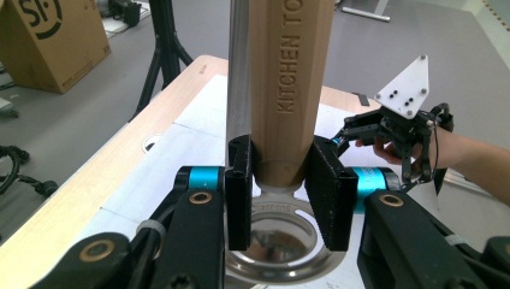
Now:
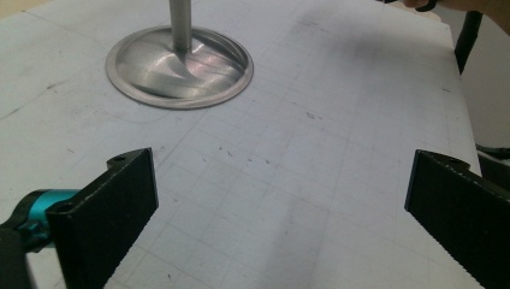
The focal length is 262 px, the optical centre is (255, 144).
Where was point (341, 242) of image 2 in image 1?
out of view
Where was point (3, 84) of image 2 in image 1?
out of view
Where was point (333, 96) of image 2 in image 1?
[344, 256]
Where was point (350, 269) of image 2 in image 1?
out of view
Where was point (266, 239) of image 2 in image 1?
out of view
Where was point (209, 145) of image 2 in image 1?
out of view
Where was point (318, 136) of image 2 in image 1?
out of view
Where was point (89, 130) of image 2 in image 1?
out of view
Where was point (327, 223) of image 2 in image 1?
out of view
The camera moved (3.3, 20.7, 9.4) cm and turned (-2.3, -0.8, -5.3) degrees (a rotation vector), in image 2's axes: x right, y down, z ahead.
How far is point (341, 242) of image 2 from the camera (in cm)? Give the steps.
In image 1: out of view, so can't triangulate
Depth by eye: about 17.6 cm
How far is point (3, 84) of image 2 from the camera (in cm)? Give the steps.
In image 1: out of view, so can't triangulate
Depth by eye: about 21.9 cm
